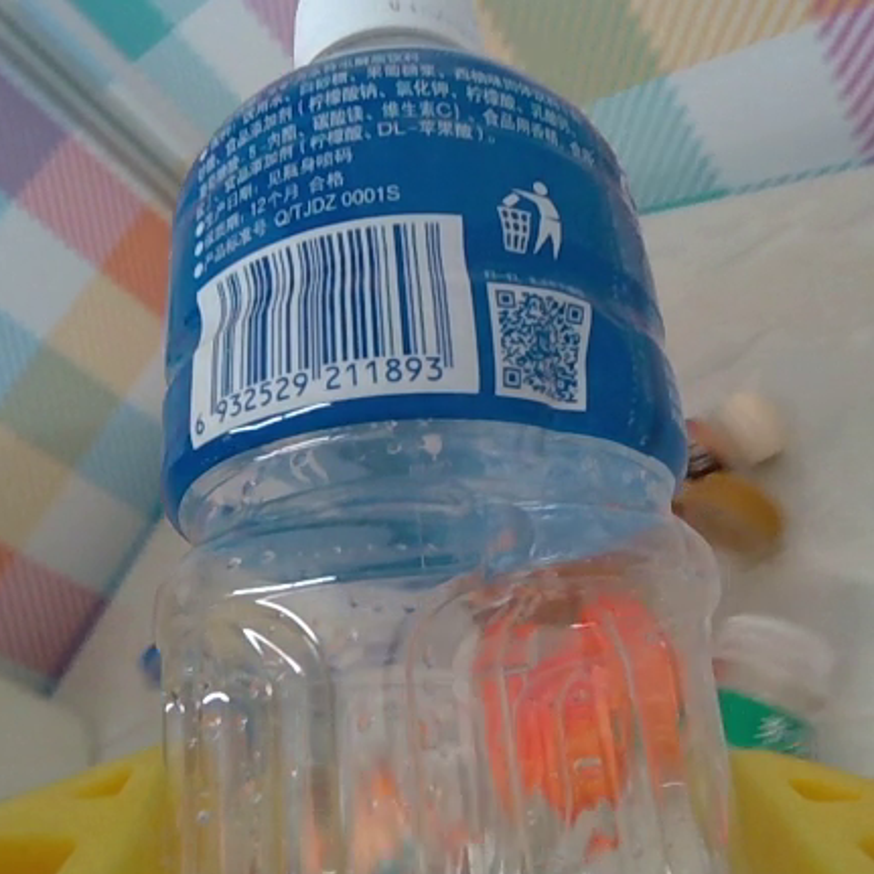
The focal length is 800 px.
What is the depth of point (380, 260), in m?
0.076
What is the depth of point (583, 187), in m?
0.087
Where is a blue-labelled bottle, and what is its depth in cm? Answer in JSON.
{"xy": [449, 751], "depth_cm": 6.4}
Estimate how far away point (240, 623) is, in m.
0.069
